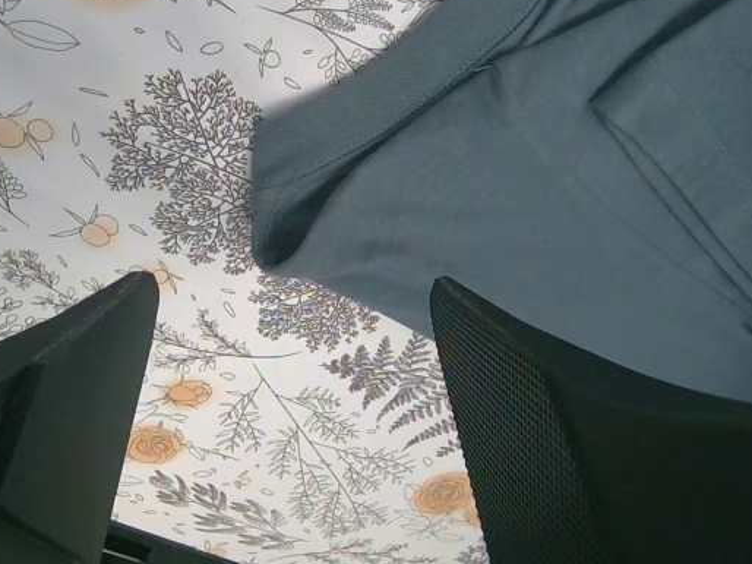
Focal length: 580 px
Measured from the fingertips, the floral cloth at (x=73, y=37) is 105 millimeters away.
